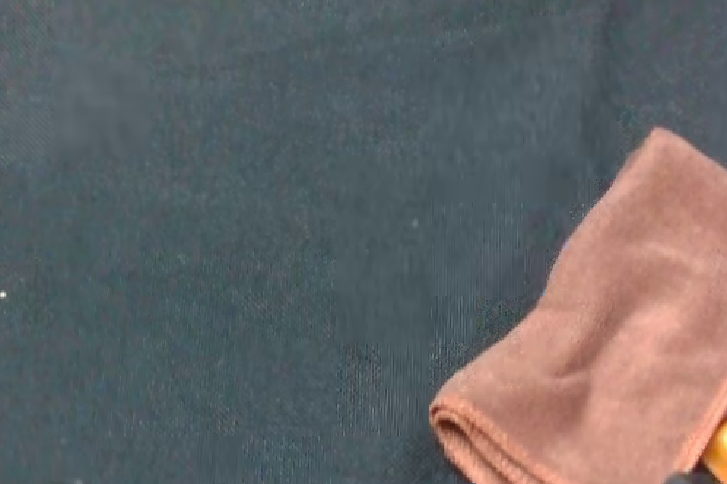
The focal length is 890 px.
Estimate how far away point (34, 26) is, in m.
0.406
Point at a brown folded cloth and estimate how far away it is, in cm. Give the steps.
Position in the image: (635, 365)
Edge pixels: (542, 295), (716, 426)
Size in the image = √((716 - 542)² + (426 - 295)²) = 218 px
True size ≈ 7.9 cm
Depth = focal length × true size / size in the image = 890 × 7.9 / 218 = 32.3 cm
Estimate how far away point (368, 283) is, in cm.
37.4
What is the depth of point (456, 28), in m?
0.409
